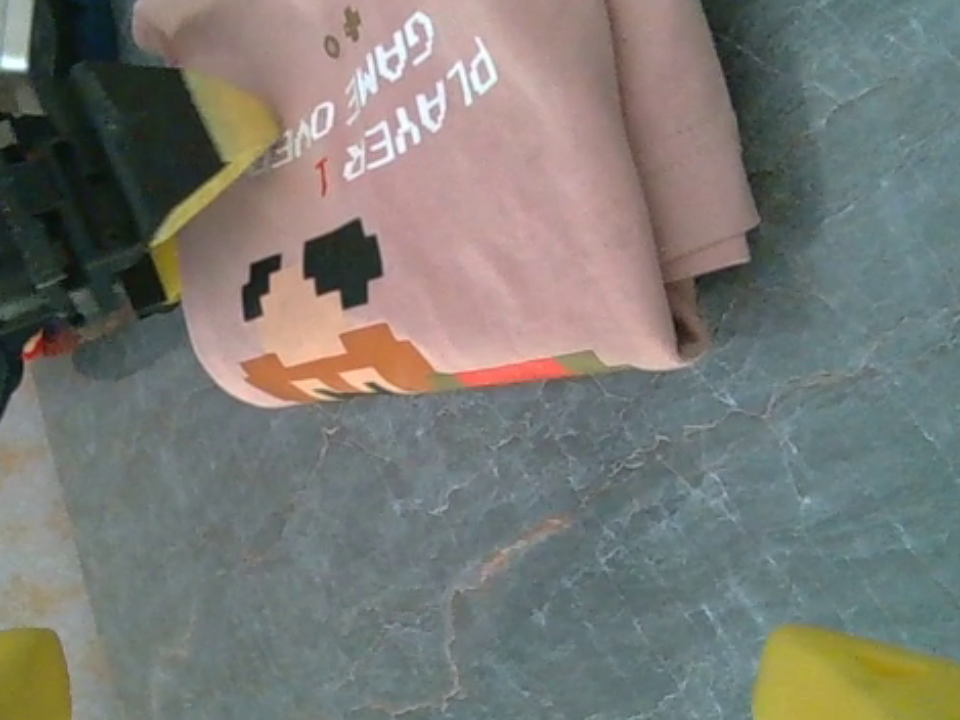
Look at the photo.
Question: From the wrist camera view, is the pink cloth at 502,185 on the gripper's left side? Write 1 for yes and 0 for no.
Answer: 0

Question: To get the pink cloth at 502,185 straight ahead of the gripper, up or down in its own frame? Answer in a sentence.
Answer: In the gripper's own frame, the vertical direction toward the pink cloth at 502,185 is up.

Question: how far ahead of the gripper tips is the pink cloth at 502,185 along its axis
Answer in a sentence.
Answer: In the gripper's forward direction, the gap from the tips to the pink cloth at 502,185 measures 5.3 in.

